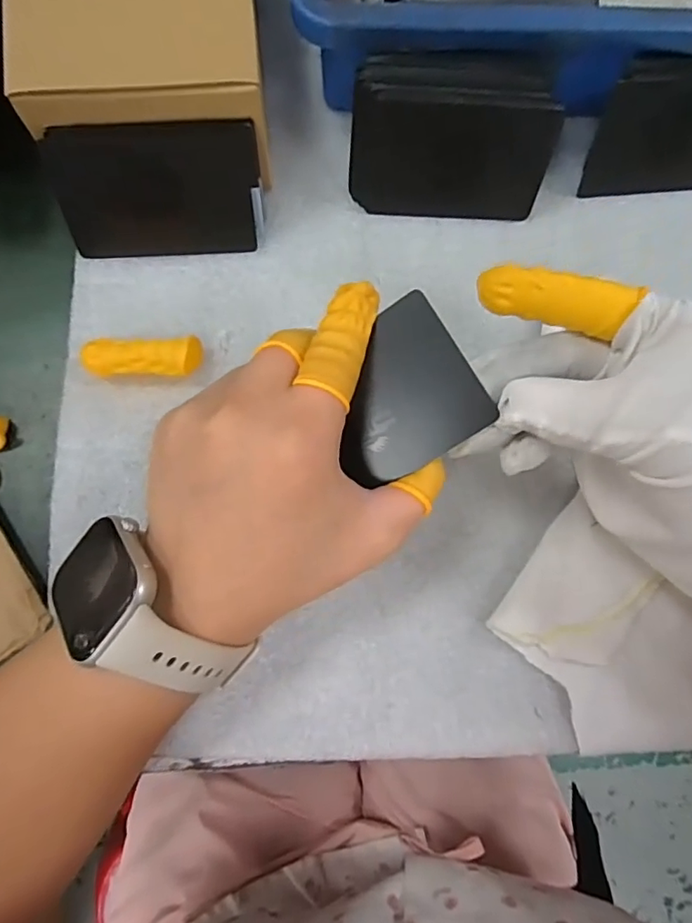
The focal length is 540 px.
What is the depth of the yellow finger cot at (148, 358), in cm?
24.7
